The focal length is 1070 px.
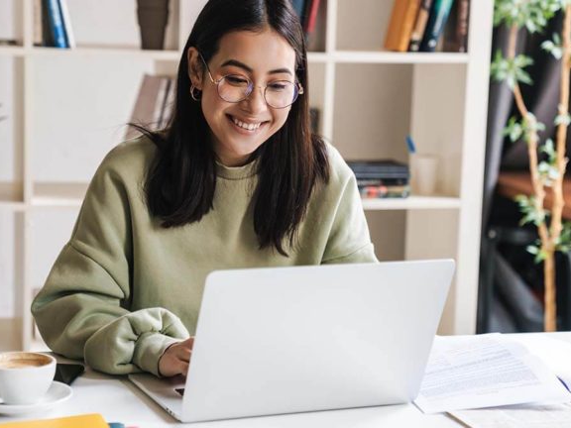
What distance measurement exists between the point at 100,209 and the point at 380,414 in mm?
603

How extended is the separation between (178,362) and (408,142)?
5.43ft

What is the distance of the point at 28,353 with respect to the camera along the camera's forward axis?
138 centimetres

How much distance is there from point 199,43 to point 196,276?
39cm

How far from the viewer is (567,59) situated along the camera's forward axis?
3235 mm

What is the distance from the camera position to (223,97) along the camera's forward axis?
1701 millimetres

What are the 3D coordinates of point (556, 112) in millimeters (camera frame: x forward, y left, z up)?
(3439, -869, 326)

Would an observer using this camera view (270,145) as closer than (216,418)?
No

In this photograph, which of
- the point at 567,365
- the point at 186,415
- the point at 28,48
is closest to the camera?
the point at 186,415

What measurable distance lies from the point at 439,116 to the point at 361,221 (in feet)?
4.07

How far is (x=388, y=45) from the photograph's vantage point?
297cm

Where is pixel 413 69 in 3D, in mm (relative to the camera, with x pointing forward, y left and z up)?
(3291, -395, 444)

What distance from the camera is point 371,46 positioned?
129 inches

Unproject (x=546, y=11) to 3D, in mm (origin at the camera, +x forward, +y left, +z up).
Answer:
(3193, -778, 604)

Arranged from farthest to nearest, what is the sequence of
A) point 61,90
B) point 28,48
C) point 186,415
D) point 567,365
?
point 61,90 → point 28,48 → point 567,365 → point 186,415

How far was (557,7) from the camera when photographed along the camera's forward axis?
314 cm

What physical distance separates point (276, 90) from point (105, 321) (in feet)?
1.52

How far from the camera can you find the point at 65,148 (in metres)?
3.30

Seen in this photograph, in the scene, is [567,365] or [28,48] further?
[28,48]

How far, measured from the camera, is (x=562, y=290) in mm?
3414

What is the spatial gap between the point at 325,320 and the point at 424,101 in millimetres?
1984

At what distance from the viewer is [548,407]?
1.45 metres

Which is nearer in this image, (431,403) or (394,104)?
(431,403)
